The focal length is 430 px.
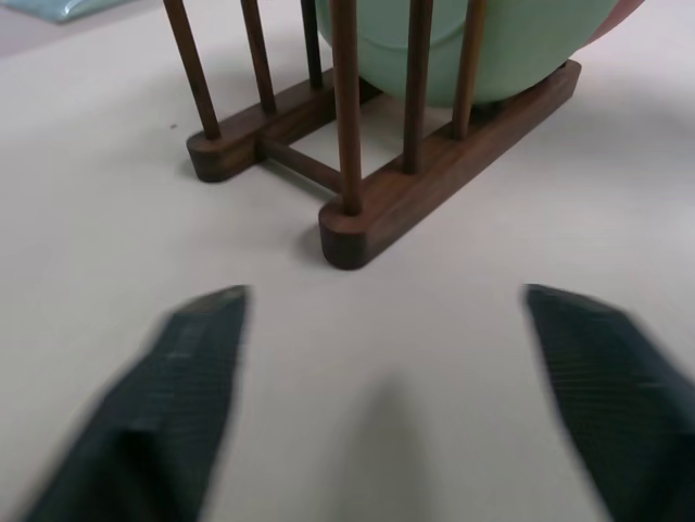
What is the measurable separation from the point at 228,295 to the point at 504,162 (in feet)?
0.58

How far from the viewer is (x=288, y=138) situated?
24.7cm

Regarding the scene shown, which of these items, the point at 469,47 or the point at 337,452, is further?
the point at 469,47

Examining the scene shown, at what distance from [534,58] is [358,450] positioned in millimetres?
181

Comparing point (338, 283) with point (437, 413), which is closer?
point (437, 413)

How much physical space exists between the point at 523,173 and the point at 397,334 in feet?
0.39

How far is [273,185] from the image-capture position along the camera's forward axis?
0.22m

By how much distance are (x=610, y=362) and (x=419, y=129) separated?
13.3 centimetres

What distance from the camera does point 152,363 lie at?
0.07 metres

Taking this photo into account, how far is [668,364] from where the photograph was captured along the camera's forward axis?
0.07 meters

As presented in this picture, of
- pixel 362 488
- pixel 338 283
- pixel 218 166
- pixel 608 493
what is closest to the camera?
pixel 608 493

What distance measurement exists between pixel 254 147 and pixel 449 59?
0.11m

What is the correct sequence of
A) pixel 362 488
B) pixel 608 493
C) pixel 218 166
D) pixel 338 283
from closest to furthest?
pixel 608 493
pixel 362 488
pixel 338 283
pixel 218 166

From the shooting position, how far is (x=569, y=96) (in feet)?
0.86

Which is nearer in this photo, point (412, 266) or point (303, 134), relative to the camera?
point (412, 266)

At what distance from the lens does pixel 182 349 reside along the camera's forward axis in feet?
0.23

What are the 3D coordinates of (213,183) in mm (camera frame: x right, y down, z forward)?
(-69, -42, 221)

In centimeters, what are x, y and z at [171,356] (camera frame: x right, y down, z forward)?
(-2.8, 1.4, 6.7)

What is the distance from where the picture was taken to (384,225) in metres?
0.18

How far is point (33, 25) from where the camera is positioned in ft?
1.40

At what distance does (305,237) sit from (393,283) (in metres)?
0.05

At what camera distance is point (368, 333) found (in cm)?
14.6

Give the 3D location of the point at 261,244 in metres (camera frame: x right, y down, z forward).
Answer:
(-0.037, -0.009, 0.184)
